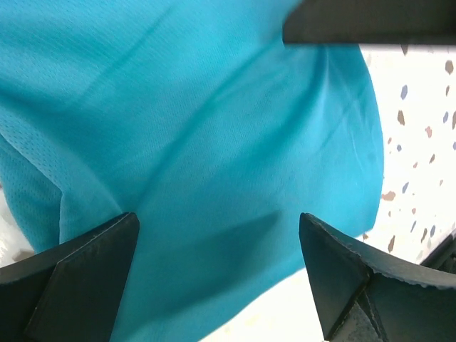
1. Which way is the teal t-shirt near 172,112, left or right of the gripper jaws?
Left, judging by the image.
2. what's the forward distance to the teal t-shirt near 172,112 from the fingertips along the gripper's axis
3.8 centimetres or so.
